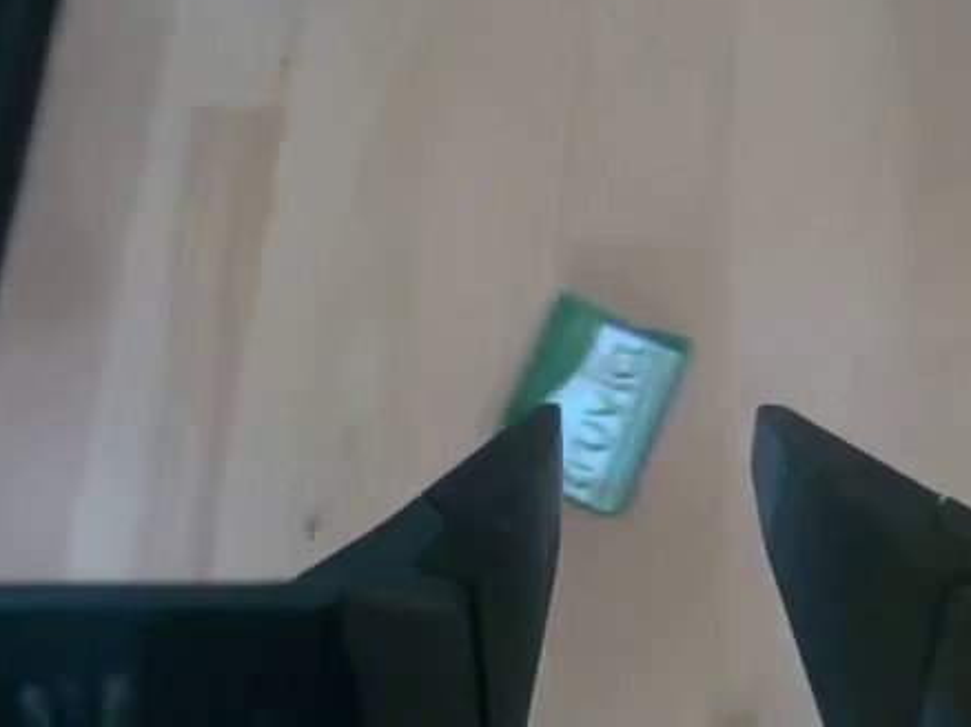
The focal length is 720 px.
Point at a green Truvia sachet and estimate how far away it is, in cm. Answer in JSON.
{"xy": [606, 369], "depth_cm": 19.4}
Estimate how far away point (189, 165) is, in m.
0.23
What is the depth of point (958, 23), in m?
0.20
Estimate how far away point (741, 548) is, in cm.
18.3
